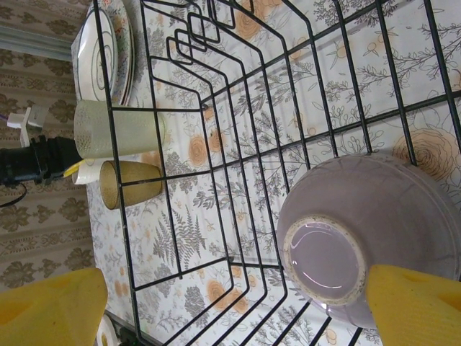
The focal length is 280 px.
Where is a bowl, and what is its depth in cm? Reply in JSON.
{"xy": [361, 212], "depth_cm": 14.8}
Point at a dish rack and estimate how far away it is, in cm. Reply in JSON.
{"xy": [373, 11], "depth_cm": 21.3}
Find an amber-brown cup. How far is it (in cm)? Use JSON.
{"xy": [137, 194], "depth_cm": 41.5}
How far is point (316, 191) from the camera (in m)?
0.171
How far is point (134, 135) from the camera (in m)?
0.399
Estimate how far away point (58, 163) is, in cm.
47.2
